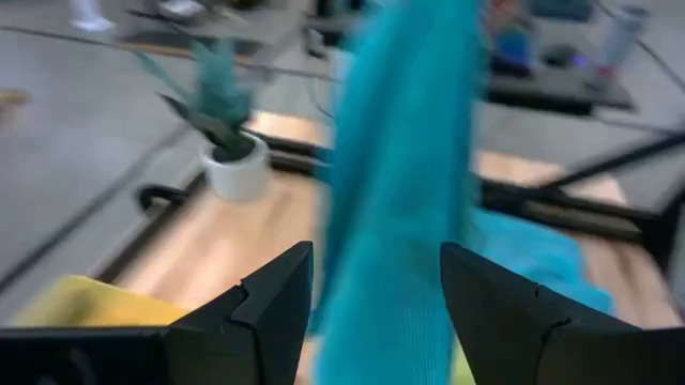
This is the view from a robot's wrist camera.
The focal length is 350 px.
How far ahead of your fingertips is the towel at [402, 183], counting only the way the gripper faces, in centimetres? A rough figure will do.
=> 3 centimetres
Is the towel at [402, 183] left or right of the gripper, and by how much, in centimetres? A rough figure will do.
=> right by 1 centimetre
